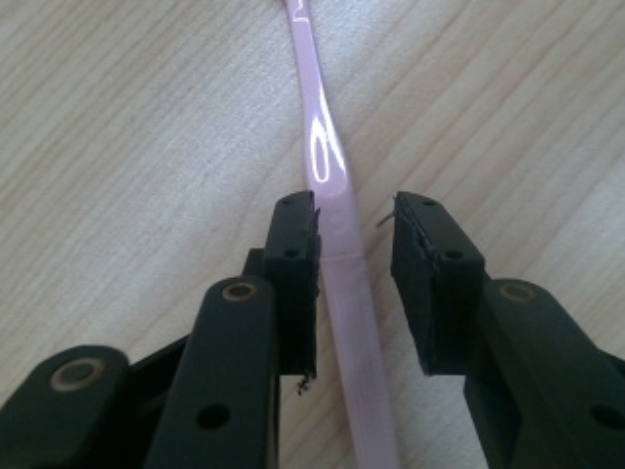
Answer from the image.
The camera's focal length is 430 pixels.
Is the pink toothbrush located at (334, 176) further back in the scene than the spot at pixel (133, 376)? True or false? true
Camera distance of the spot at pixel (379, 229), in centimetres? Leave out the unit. 12.4
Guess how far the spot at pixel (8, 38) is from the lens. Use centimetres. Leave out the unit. 12.0
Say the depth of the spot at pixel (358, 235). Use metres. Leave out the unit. 0.120
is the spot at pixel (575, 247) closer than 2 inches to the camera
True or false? false
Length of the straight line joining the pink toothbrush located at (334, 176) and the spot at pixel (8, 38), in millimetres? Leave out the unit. 98
